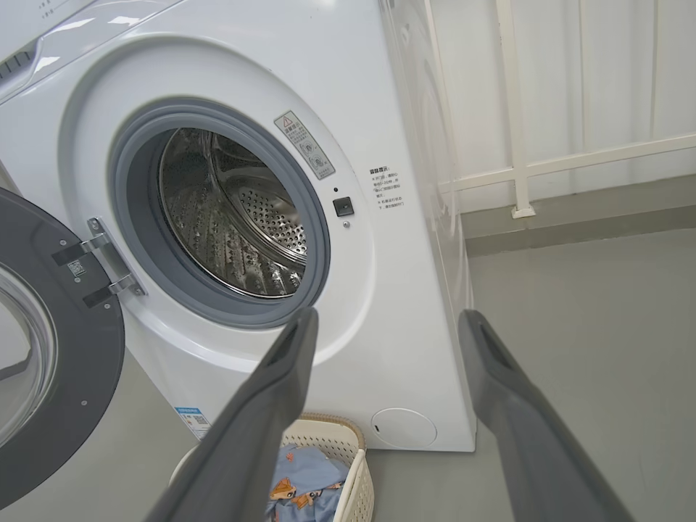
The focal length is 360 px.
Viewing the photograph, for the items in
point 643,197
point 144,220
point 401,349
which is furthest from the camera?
point 643,197

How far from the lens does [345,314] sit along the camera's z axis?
499 millimetres

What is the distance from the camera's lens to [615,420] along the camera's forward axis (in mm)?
533

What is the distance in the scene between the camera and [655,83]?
84.9cm

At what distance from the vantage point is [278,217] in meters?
0.827

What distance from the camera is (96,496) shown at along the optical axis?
740 millimetres

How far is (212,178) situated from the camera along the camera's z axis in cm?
79.3

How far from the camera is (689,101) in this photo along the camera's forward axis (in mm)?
852

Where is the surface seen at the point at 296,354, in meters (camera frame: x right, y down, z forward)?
(-0.012, 0.023, 0.087)

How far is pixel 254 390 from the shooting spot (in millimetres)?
77

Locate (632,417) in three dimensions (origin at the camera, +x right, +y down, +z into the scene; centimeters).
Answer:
(45.3, 25.1, 52.5)

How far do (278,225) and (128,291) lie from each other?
1.090ft

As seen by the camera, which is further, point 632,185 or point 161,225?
point 632,185

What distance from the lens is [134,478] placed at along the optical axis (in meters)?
0.756

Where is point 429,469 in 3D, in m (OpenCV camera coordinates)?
(0.133, 0.341, 0.571)

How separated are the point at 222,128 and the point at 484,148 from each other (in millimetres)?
891

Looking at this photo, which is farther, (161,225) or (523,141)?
(523,141)

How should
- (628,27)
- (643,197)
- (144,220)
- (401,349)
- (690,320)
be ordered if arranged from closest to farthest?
(401,349), (144,220), (690,320), (628,27), (643,197)

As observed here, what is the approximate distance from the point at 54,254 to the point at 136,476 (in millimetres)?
523

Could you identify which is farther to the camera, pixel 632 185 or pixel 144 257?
pixel 632 185

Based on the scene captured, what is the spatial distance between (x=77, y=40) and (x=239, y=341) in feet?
1.437

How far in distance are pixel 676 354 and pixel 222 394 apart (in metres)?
0.821

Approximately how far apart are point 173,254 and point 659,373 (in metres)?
0.854
